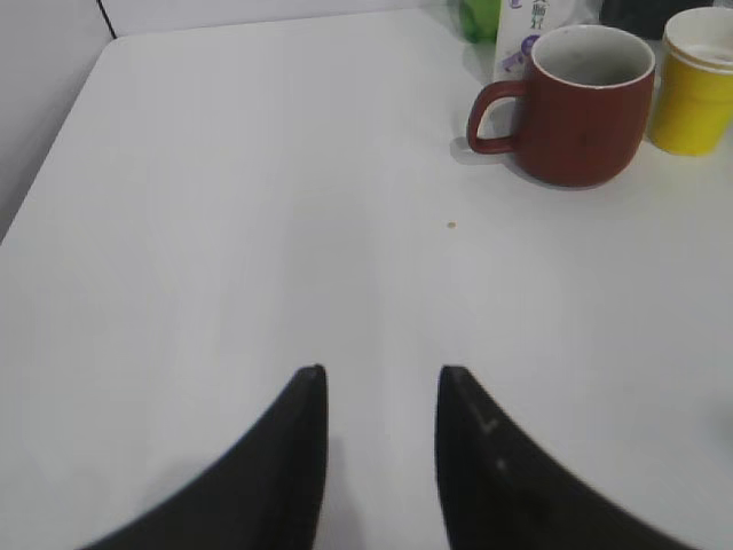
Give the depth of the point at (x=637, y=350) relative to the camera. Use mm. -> Around 308 millimetres.
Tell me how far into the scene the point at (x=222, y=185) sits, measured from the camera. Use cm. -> 42.8 centimetres or so.
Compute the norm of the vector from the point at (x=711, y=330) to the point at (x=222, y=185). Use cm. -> roughly 33.4 centimetres
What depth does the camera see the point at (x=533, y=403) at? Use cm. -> Its depth is about 29.1 centimetres.
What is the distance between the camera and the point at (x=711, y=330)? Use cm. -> Maybe 31.3 centimetres.
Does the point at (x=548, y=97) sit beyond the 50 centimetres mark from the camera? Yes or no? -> No.
